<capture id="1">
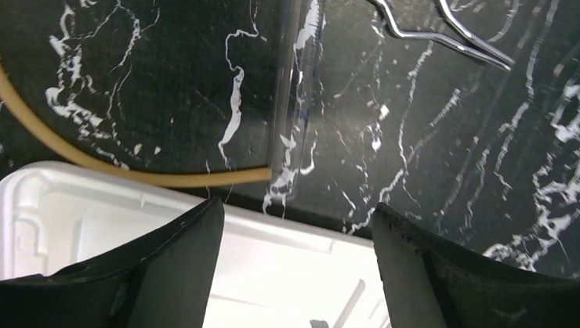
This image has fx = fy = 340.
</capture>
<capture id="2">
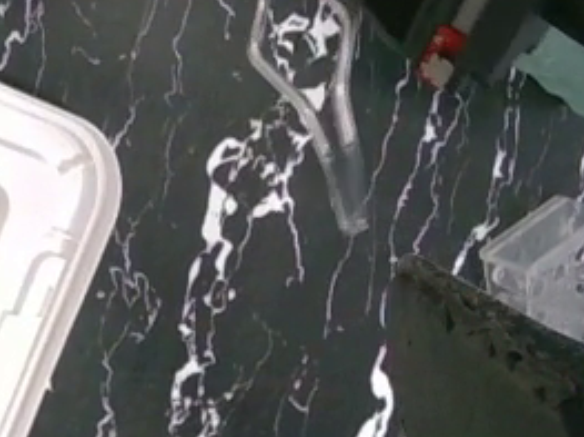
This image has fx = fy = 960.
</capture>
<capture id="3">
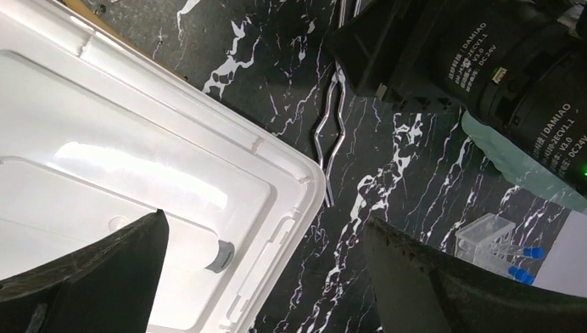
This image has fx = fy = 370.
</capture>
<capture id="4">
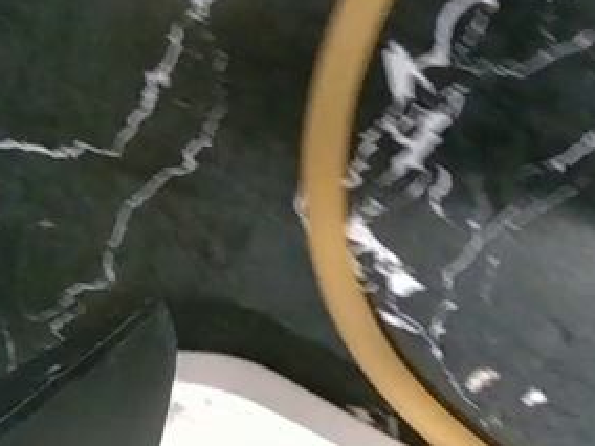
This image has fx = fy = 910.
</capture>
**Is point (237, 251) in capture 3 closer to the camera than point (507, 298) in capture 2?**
Yes.

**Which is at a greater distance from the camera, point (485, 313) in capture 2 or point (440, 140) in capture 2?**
Point (440, 140) in capture 2.

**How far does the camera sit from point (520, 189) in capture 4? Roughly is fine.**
6 inches.

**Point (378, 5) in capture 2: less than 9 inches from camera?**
No.

